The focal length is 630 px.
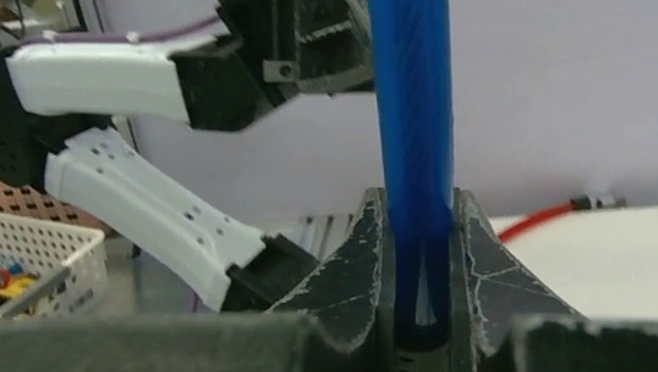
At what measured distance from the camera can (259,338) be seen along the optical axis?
0.119ft

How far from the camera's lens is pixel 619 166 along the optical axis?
0.80m

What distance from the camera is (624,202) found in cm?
80.8

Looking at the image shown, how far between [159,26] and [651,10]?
0.61m

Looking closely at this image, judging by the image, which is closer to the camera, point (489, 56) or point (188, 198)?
point (188, 198)

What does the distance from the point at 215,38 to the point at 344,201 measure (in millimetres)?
472

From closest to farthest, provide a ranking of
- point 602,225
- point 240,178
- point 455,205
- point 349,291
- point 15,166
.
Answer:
point 349,291, point 455,205, point 15,166, point 602,225, point 240,178

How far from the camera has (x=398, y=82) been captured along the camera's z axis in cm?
9.6

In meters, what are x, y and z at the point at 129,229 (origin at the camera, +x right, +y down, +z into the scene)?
(-0.167, 0.036, 0.575)

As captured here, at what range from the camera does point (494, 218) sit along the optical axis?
85.6 cm

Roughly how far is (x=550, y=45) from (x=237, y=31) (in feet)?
1.54

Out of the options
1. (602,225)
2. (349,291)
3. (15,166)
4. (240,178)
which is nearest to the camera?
(349,291)

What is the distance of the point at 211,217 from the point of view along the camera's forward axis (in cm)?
56.9

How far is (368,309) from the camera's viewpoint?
0.08 m

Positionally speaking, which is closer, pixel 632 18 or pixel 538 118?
pixel 632 18

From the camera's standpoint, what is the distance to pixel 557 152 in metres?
0.80

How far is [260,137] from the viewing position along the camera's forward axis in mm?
855

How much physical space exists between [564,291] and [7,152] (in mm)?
553

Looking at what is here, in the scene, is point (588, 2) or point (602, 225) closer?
point (588, 2)

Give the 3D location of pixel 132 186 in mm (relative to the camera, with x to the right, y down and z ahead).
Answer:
(-163, -1, 567)

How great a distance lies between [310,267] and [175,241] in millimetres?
115

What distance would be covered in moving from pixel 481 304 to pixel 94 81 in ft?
1.57

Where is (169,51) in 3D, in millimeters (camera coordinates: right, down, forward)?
(-110, -96, 459)
